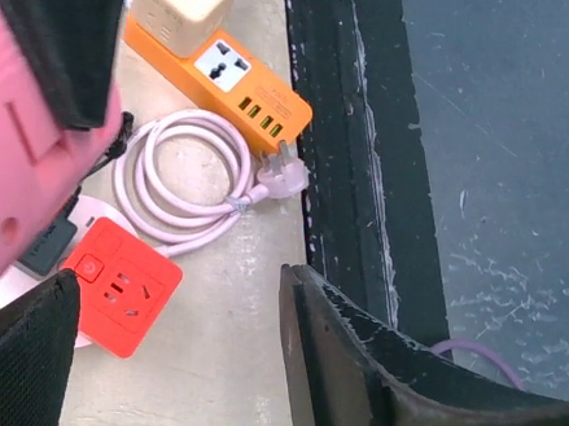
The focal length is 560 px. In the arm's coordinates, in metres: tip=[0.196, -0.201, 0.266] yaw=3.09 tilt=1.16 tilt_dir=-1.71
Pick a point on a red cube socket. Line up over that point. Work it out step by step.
Red cube socket: pixel (130, 277)
Going straight down, the gripper lands at: (142, 320)
Offset right in the picture ~ -0.008 m
Offset up in the picture ~ 0.023 m
Picture right, in the arm's axes = (cos(yaw), sin(yaw)) = (cos(3.09), sin(3.09)) = (-0.999, 0.052)
Picture up, in the arm's axes = (-sin(yaw), cos(yaw)) = (-0.052, -0.999)
Move = offset right * picture right + offset up * picture up = -0.008 * (-0.999, 0.052) + 0.023 * (-0.052, -0.999) = (0.007, -0.023) m
Goal = tip + move = (0.196, -0.201) + (0.007, -0.023) = (0.203, -0.224) m
Length of the move = sqrt(0.007**2 + (-0.023)**2) = 0.024 m
Lined up already (within 0.02 m)? 0.024 >= 0.02, so no
